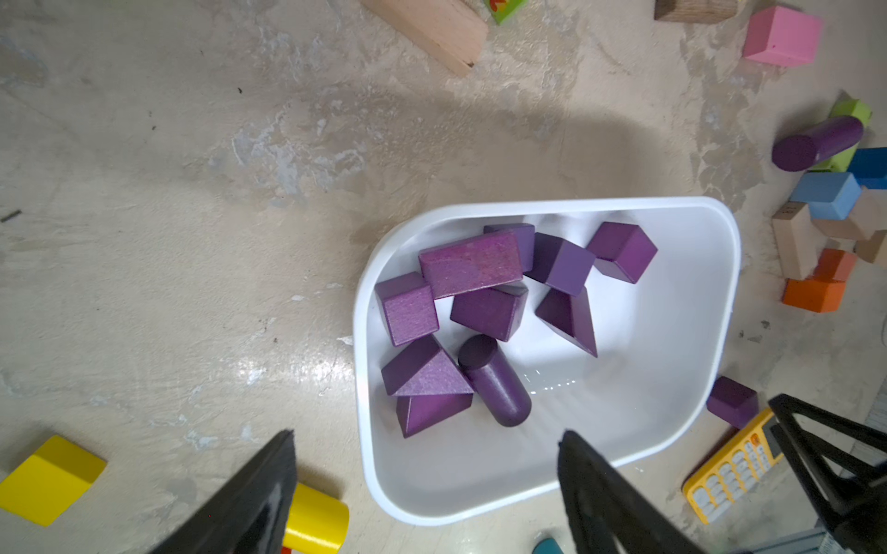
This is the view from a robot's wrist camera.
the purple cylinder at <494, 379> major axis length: 6.6 cm
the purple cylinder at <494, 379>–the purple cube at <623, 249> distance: 11.9 cm
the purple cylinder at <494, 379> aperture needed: 2.8 cm
